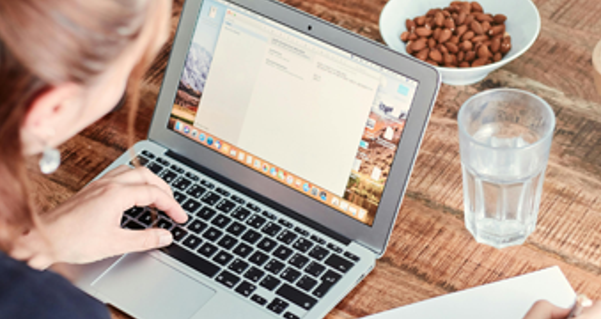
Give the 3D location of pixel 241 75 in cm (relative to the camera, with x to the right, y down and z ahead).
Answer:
(-7, -10, 105)

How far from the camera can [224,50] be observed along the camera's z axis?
1.06 meters

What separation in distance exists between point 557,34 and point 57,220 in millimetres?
757

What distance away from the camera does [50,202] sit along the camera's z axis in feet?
3.53

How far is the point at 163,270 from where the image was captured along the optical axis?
3.32 ft

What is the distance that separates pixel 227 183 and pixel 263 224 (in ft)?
0.28

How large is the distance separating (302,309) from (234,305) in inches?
3.0

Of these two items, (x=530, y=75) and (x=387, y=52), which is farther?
(x=530, y=75)

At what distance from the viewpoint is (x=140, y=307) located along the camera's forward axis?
3.17 feet

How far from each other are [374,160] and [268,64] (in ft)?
0.58

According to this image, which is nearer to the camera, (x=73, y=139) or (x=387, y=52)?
(x=387, y=52)

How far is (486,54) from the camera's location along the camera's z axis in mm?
1178

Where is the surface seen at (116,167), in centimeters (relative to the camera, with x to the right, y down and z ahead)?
(-24, 1, 111)

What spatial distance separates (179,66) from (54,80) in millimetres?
438

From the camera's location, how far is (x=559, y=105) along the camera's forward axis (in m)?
1.17

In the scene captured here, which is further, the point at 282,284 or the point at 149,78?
the point at 149,78

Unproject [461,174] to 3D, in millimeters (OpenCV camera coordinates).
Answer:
(208, 19, 1107)

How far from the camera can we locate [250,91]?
1.05 m

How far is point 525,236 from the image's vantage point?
1027 mm

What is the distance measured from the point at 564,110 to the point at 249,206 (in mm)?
453

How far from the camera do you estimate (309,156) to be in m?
1.03
